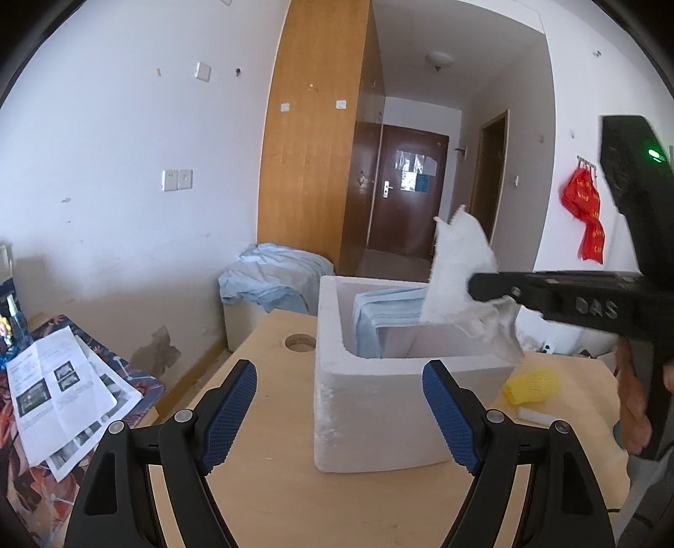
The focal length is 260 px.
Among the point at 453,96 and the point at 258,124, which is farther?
the point at 453,96

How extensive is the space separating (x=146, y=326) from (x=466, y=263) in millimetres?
1088

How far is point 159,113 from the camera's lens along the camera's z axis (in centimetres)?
60.0

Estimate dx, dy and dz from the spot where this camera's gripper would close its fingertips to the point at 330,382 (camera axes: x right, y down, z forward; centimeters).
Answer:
(-0.6, 2.5, 3.7)

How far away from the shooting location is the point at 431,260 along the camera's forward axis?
3.83 meters

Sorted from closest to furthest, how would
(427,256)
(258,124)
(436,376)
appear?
(436,376) → (258,124) → (427,256)

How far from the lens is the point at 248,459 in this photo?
229 millimetres

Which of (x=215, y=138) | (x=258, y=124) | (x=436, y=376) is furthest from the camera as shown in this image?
(x=258, y=124)

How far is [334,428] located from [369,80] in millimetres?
2123

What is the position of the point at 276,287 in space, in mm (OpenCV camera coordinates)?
(-295, -28, 1210)

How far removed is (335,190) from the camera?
1456 millimetres

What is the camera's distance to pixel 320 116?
1.28 metres

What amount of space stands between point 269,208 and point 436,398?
1657 mm

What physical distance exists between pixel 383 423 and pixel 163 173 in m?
1.06

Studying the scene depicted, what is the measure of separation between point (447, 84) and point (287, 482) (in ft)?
11.77

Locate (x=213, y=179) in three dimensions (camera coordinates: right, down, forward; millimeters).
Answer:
(-606, -548, 1063)

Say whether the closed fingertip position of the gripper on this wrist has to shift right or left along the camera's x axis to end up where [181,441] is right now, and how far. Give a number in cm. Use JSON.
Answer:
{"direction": "left", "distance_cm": 4.6}

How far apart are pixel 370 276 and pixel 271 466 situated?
2.77 meters

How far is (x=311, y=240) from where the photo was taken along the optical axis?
63.17 inches

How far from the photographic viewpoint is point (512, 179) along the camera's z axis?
1.58m

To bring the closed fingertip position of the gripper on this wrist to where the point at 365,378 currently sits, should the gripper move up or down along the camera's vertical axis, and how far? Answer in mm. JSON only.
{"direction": "down", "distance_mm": 22}

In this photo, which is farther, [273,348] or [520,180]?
[520,180]

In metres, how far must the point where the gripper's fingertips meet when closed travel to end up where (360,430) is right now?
0.10

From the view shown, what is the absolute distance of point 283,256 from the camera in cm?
152.8

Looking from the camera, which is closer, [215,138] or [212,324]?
[215,138]

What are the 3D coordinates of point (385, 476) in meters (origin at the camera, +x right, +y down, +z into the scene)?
(0.051, 0.199, 0.227)

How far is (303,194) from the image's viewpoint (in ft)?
4.91
